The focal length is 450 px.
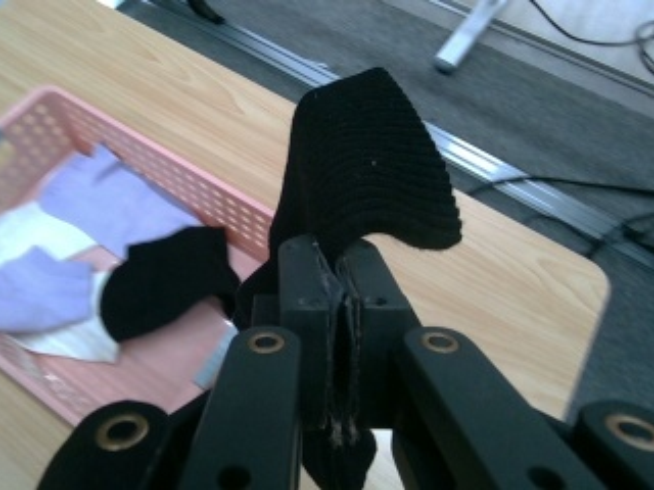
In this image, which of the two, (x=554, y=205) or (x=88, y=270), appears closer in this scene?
(x=88, y=270)

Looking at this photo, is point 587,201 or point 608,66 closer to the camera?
point 587,201

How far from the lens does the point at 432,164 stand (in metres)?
0.12

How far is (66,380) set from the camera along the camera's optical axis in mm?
365

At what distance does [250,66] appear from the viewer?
53.00 inches

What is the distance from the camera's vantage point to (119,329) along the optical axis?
36.6cm

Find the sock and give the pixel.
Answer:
[364,166]

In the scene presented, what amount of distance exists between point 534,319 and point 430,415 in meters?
0.42

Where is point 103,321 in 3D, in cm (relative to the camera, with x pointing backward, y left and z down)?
(-36.9, 19.5, 6.7)

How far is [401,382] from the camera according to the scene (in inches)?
2.96

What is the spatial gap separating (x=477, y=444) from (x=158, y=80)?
0.56m

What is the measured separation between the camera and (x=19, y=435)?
13.62 inches

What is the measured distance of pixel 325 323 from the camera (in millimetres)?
79

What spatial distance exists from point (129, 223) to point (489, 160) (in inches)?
43.52

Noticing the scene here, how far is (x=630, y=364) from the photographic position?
112.1 cm

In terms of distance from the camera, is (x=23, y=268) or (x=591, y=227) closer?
(x=23, y=268)

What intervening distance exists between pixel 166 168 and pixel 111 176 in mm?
83

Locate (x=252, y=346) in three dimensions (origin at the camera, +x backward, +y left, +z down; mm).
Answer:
(-69, 12, 16)
